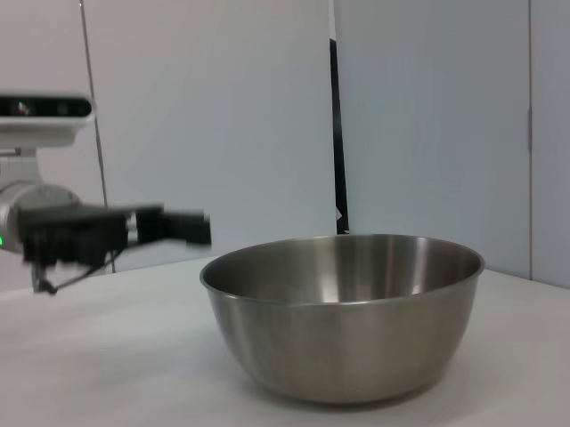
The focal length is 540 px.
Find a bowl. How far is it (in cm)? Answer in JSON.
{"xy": [335, 319], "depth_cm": 33.0}
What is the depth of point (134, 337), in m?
0.553
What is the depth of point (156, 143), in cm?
83.5
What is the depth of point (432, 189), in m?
0.790
